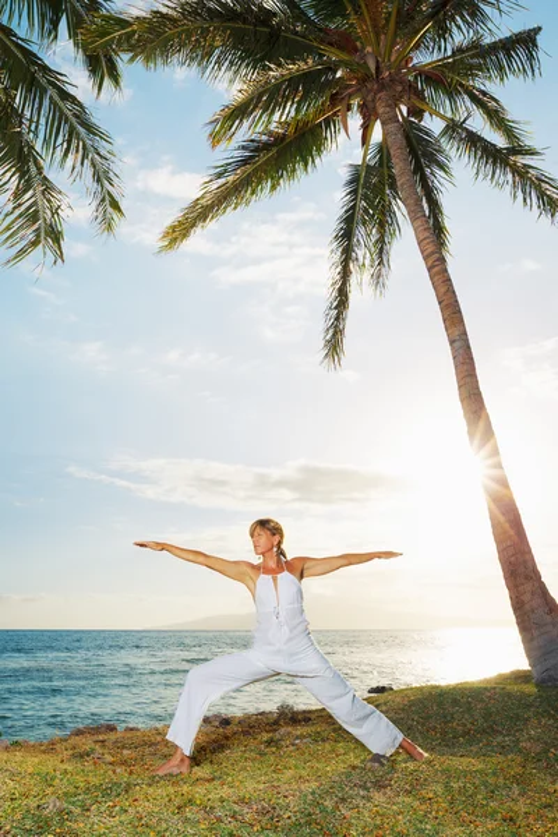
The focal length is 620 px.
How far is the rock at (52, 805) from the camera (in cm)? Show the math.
Opposite edges: (39, 809), (64, 805)
True size ≈ 17.4 cm
Size in pixels = √((64 − 39)² + (809 − 805)²) = 25 px
Depth = focal length × true size ÷ size in pixels = 620 × 17.4 ÷ 25 = 431.5 cm
